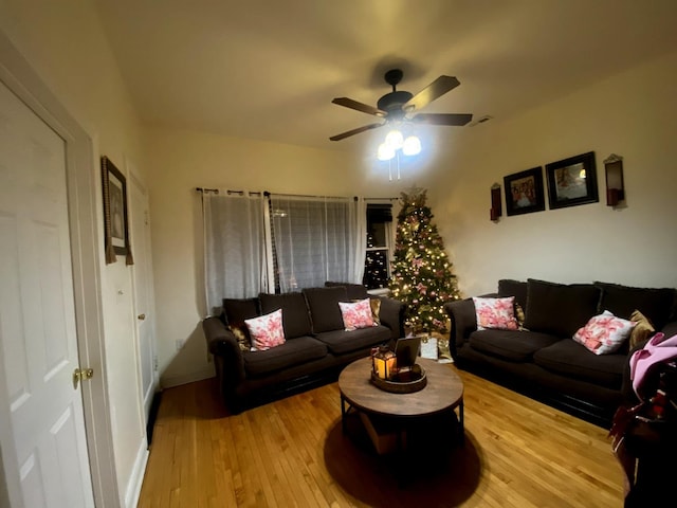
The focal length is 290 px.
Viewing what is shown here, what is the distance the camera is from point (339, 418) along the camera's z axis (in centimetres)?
236

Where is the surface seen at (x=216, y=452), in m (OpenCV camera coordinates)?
(-0.85, 1.39, 2.03)

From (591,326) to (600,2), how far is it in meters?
2.24

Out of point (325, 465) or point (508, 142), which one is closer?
point (325, 465)

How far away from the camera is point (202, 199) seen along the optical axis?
320 centimetres

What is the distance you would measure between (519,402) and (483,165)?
275 centimetres

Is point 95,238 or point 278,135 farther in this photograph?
point 278,135

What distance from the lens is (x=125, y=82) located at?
2.26m

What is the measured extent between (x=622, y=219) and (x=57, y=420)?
4128mm

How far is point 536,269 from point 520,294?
41 cm

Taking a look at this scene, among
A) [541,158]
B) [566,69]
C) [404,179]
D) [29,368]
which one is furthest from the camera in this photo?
[404,179]

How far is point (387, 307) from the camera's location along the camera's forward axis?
344 centimetres

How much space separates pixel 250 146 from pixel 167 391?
2828mm

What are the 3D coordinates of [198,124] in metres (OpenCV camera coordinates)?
(-1.47, -1.36, 3.05)

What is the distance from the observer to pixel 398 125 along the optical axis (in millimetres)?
2363

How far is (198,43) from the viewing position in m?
1.90

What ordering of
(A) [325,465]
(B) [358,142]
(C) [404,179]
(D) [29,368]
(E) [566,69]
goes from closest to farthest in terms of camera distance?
(D) [29,368] < (A) [325,465] < (E) [566,69] < (B) [358,142] < (C) [404,179]

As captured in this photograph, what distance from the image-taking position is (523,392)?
8.44 feet

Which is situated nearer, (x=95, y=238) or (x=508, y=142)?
(x=95, y=238)

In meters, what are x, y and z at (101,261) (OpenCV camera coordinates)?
(-1.17, 0.04, 1.43)

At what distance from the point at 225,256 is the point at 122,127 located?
1.53 m

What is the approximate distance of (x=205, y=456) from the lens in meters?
1.99

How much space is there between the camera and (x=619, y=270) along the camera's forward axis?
2.71 metres
